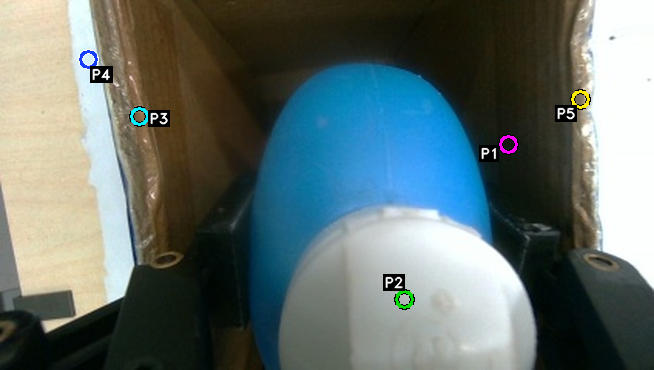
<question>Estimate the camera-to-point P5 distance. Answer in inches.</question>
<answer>2.7 inches</answer>
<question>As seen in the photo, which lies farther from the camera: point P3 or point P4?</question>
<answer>point P4</answer>
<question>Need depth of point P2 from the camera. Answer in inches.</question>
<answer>2.1 inches</answer>
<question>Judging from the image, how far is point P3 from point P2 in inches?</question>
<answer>2.6 inches</answer>
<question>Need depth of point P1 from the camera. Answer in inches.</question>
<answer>3.3 inches</answer>
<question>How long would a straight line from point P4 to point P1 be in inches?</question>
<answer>10.9 inches</answer>
